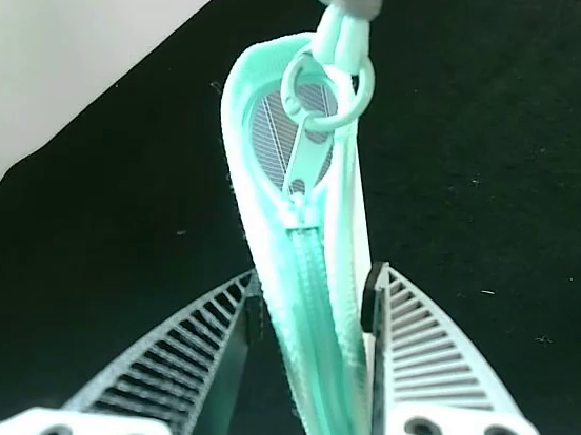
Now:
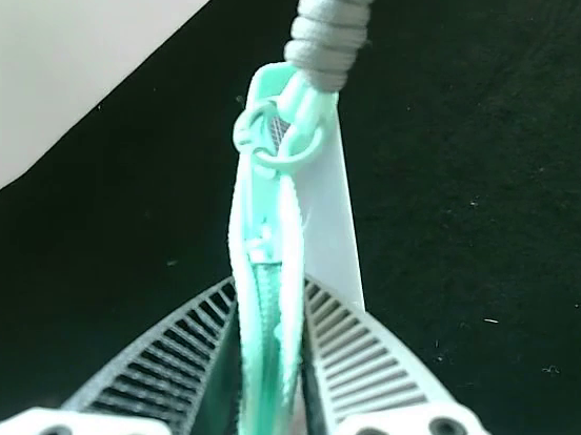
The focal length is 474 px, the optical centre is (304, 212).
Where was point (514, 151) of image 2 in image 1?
[516, 133]
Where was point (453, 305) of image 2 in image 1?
[451, 277]
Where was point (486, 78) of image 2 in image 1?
[492, 63]
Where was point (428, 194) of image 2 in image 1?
[432, 172]
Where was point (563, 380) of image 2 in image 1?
[555, 349]
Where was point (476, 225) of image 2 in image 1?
[476, 202]
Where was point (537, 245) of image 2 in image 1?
[535, 221]
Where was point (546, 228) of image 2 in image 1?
[545, 206]
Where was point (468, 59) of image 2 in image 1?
[476, 44]
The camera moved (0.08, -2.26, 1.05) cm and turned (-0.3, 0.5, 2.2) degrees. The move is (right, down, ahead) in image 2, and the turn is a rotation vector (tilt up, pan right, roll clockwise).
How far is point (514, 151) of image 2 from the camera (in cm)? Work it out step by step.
Match in image 1: (516, 133)
Lens distortion: small
Without the rotation = (516, 133) rotated by (0.3, -0.5, -2.2) degrees = (508, 123)
Disparity in y = 123 - 151 = -28 px
Pixels from centre = 123 - 212 = -89 px
Depth = (focal length * move down - pixels from centre * move ahead) / disparity = (474 * (-2.26) - (-89) * 1.05) / (-28) = (-1071.24 - (-93.45)) / (-28) = -977.79 / (-28) = 34.9 cm
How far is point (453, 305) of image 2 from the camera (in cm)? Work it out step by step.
Match in image 1: (451, 277)
Lens distortion: small
Without the rotation = (451, 277) rotated by (0.3, -0.5, -2.2) degrees = (449, 269)
Disparity in y = 269 - 305 = -36 px
Pixels from centre = 269 - 212 = 57 px
Depth = (focal length * move down - pixels from centre * move ahead) / disparity = (474 * (-2.26) - 57 * 1.05) / (-36) = (-1071.24 - 59.85) / (-36) = -1131.09 / (-36) = 31.4 cm
